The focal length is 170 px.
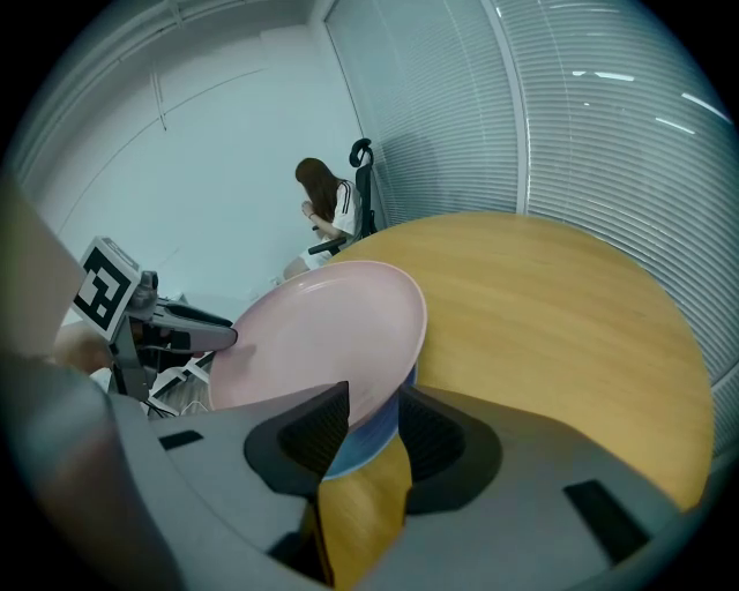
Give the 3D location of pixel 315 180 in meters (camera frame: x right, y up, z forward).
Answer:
(-0.319, 0.681, 0.893)

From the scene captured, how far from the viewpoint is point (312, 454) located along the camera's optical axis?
0.205 feet

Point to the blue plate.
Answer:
(357, 446)

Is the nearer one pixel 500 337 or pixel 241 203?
pixel 500 337

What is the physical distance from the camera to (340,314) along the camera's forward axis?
20.0 cm

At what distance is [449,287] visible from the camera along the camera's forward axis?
31.1cm

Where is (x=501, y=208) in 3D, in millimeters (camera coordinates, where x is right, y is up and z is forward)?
(592, 396, 627)

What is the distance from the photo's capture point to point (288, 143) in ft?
3.413

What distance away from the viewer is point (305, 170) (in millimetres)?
852

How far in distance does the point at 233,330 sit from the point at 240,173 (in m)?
1.546

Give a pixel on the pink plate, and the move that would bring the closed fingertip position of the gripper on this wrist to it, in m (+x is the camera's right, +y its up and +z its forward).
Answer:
(325, 334), offset (-0.043, 0.011, 0.083)

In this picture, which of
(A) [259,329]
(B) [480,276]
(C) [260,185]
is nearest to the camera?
(A) [259,329]

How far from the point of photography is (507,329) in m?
0.213

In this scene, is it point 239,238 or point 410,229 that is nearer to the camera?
point 410,229

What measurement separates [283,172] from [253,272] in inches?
35.76

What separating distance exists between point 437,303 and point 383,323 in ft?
0.525

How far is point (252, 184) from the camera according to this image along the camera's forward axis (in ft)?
3.562

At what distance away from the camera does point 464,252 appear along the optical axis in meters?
0.391

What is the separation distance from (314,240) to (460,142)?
1346mm
